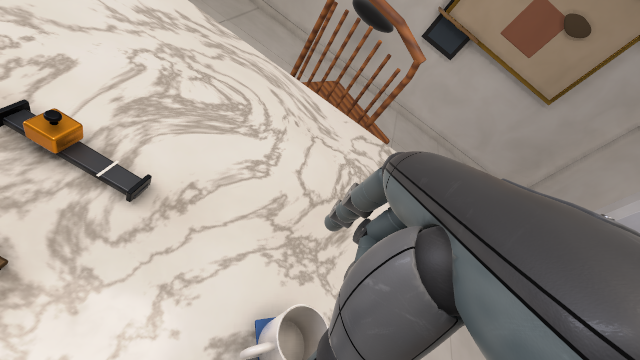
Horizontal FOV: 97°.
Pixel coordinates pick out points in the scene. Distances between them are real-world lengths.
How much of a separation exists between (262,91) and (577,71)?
2974mm

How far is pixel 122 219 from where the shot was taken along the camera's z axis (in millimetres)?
435

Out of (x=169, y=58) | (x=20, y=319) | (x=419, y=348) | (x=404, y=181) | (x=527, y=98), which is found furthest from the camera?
(x=527, y=98)

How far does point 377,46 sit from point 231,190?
0.763 m

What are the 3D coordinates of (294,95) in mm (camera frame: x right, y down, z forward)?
(-79, -263, 885)

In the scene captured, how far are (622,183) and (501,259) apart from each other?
139.16 inches

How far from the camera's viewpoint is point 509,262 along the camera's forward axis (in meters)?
0.062

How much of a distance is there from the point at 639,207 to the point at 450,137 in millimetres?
1574

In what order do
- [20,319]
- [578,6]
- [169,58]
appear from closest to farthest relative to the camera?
[20,319] → [169,58] → [578,6]

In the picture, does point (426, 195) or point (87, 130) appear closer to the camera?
point (426, 195)

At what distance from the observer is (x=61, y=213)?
39.9cm

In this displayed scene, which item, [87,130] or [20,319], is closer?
[20,319]

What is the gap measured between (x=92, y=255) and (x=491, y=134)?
347.3 cm

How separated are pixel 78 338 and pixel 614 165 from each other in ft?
12.399

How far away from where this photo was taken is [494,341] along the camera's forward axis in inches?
2.37

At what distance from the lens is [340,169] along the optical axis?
2.586 feet

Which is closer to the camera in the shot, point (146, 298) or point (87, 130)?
point (146, 298)

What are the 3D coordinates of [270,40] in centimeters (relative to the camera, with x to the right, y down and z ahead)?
(-45.3, -127.7, 260.1)

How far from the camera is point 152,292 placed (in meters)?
0.401

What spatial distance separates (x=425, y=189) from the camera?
0.327ft

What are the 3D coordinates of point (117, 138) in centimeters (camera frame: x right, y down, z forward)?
(-36.0, -7.4, 50.6)

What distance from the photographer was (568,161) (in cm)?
300.6

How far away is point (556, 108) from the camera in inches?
107.40
